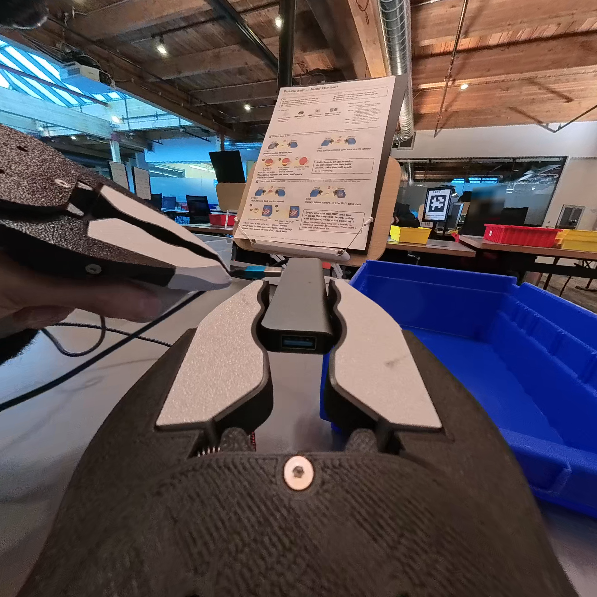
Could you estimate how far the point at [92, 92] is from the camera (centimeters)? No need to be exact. Approx. 433 centimeters.
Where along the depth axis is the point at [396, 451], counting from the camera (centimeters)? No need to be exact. Approx. 6 centimeters.
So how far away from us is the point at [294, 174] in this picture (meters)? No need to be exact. Approx. 0.55 meters.
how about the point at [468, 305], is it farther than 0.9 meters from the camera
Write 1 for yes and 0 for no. 0
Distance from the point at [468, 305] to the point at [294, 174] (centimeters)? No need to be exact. Approx. 43 centimeters.
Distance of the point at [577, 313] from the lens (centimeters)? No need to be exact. Approx. 23 centimeters.
